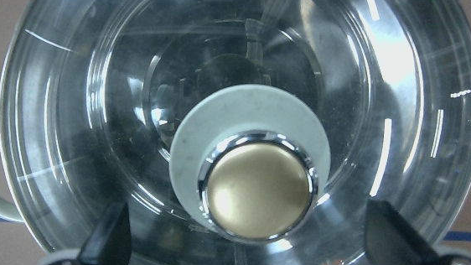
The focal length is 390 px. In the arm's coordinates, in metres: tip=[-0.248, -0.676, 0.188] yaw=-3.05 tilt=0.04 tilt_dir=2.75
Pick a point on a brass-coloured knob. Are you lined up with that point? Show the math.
Brass-coloured knob: pixel (257, 190)
Where the gripper would land: (246, 212)
Error right in the picture ≈ 0.002 m
Error up in the picture ≈ 0.016 m
Picture right, in the arm's axes = (cos(yaw), sin(yaw)) = (cos(-3.05), sin(-3.05)) = (-0.996, -0.091)
Picture up, in the arm's axes = (-sin(yaw), cos(yaw)) = (0.091, -0.996)
Move = error right × picture right + error up × picture up = 0.002 × (-0.996, -0.091) + 0.016 × (0.091, -0.996) = (-0.001, -0.016) m
Target = tip + move = (-0.248, -0.676) + (-0.001, -0.016) = (-0.249, -0.692) m
Distance to move = √((-0.001)² + (-0.016)²) = 0.016 m
Lined up (within 0.02 m)? 0.016 < 0.02, so yes
